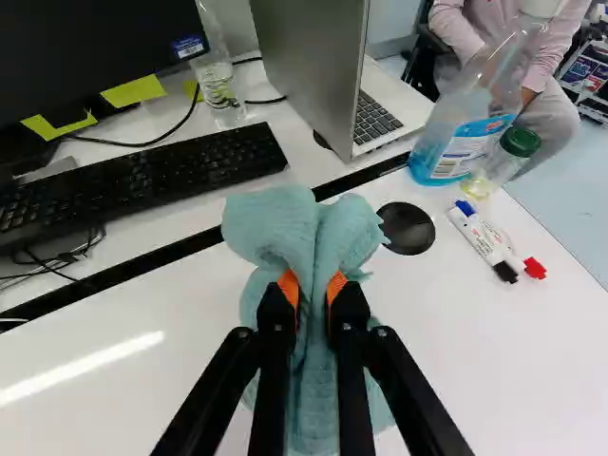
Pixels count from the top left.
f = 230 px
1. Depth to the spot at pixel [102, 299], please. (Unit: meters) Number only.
0.29
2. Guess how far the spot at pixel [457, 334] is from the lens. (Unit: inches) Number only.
11
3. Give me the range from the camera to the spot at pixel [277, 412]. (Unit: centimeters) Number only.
9
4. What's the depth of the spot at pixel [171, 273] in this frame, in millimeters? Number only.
307
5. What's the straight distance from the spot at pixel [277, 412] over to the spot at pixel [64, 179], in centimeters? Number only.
48
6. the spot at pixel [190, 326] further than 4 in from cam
yes
